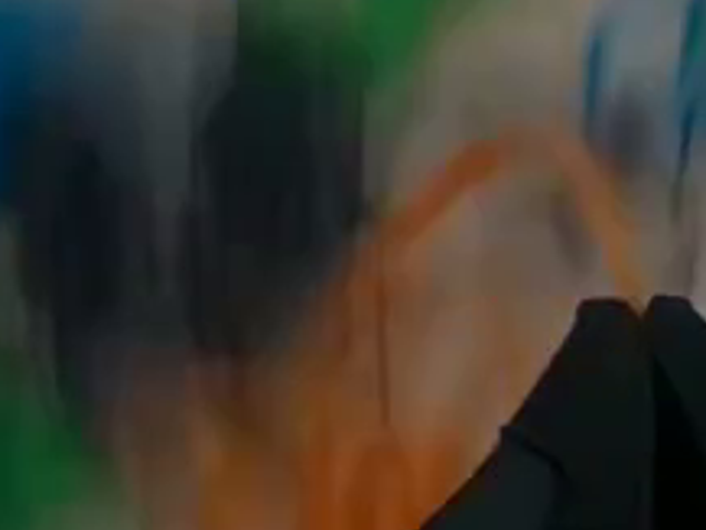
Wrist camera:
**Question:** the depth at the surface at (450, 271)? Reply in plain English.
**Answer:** From the viewpoint of this photo, the surface at (450, 271) is 0.253 m away.

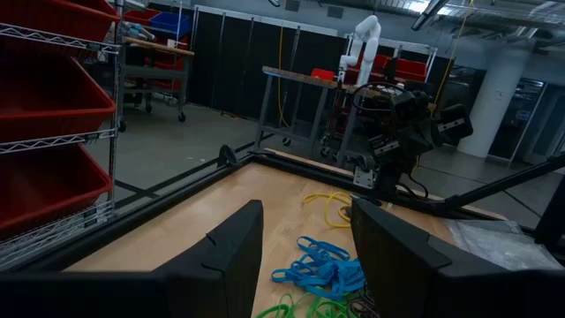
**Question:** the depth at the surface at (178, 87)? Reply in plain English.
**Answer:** From the viewpoint of this photo, the surface at (178, 87) is 4.131 m away.

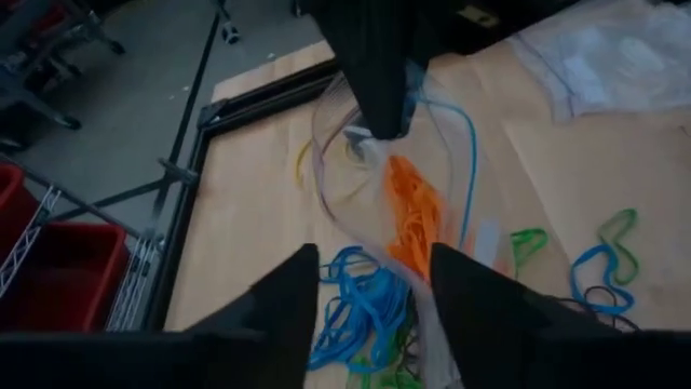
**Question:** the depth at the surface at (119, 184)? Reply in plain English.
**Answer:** From the viewpoint of this photo, the surface at (119, 184) is 2.120 m away.

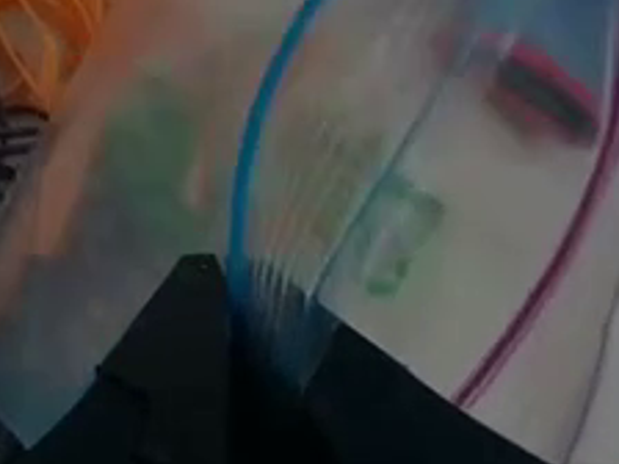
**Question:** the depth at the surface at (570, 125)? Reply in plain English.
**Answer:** From the viewpoint of this photo, the surface at (570, 125) is 0.375 m away.

